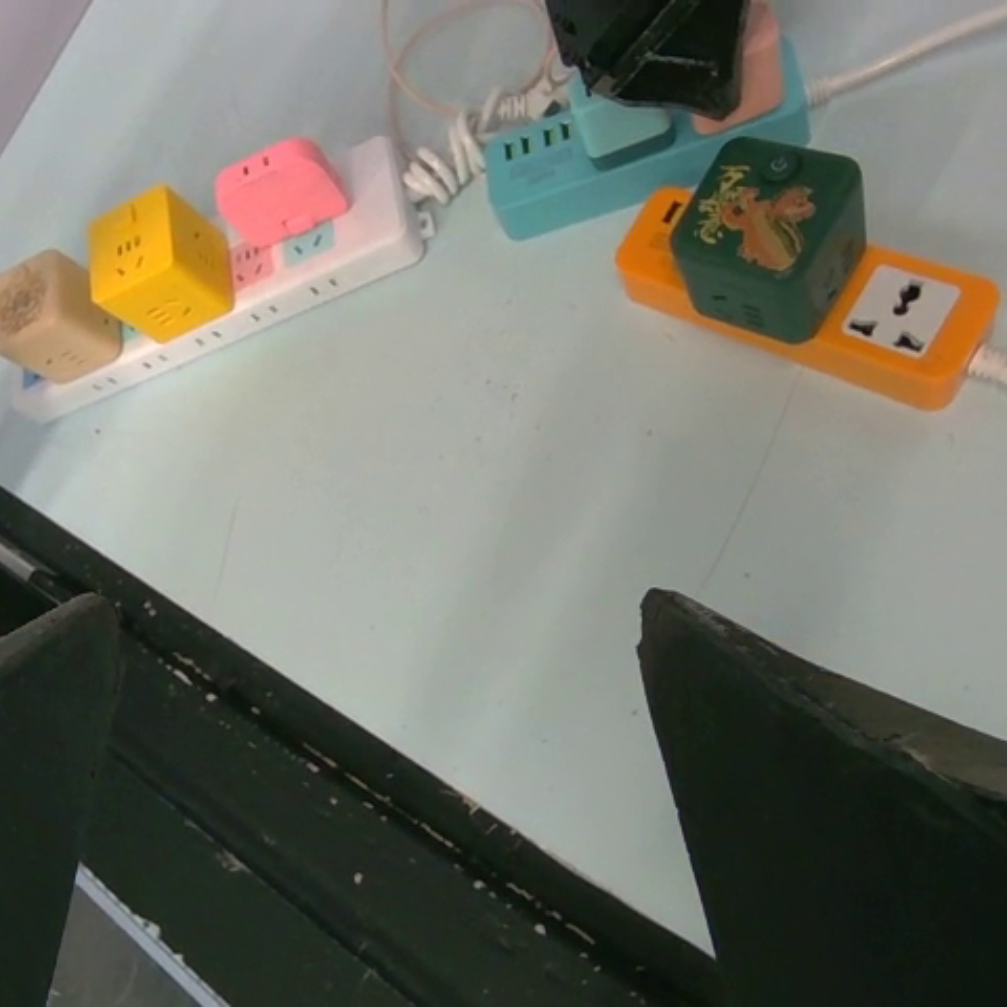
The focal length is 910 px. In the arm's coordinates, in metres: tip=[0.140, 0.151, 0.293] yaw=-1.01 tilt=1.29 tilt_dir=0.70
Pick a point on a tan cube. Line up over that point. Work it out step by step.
Tan cube: at (55, 334)
Going straight down, the gripper lands at: (684, 762)
Gap right in the image ≈ -0.315 m
Gap up in the image ≈ 0.253 m
Image right, in the arm's axes = (cos(yaw), sin(yaw)) = (cos(-1.01), sin(-1.01)) = (0.532, -0.847)
Image up, in the arm's axes = (-sin(yaw), cos(yaw)) = (0.847, 0.532)
Move = gap right * image right + gap up * image up = -0.315 * (0.532, -0.847) + 0.253 * (0.847, 0.532) = (0.047, 0.401) m
Target = tip + move = (0.140, 0.151) + (0.047, 0.401) = (0.187, 0.552) m
Distance to move = sqrt(0.047^2 + 0.401^2) = 0.404 m
Lined up already (within 0.02 m)? 0.404 >= 0.02, so no
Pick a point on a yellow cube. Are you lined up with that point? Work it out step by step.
Yellow cube: at (160, 256)
Going straight down, the gripper lands at: (684, 762)
Gap right in the image ≈ -0.229 m
Gap up in the image ≈ 0.273 m
Image right, in the arm's axes = (cos(yaw), sin(yaw)) = (cos(-1.01), sin(-1.01)) = (0.532, -0.847)
Image up, in the arm's axes = (-sin(yaw), cos(yaw)) = (0.847, 0.532)
Move = gap right * image right + gap up * image up = -0.229 * (0.532, -0.847) + 0.273 * (0.847, 0.532) = (0.109, 0.339) m
Target = tip + move = (0.140, 0.151) + (0.109, 0.339) = (0.249, 0.490) m
Distance to move = sqrt(0.109^2 + 0.339^2) = 0.356 m
Lined up (within 0.02 m)? 0.356 >= 0.02, so no
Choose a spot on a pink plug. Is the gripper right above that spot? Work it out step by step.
Pink plug: at (277, 189)
Going straight down, the gripper lands at: (684, 762)
Gap right in the image ≈ -0.165 m
Gap up in the image ≈ 0.305 m
Image right, in the arm's axes = (cos(yaw), sin(yaw)) = (cos(-1.01), sin(-1.01)) = (0.532, -0.847)
Image up, in the arm's axes = (-sin(yaw), cos(yaw)) = (0.847, 0.532)
Move = gap right * image right + gap up * image up = -0.165 * (0.532, -0.847) + 0.305 * (0.847, 0.532) = (0.171, 0.302) m
Target = tip + move = (0.140, 0.151) + (0.171, 0.302) = (0.311, 0.453) m
Distance to move = sqrt(0.171^2 + 0.302^2) = 0.347 m
Lined up (within 0.02 m)? 0.347 >= 0.02, so no
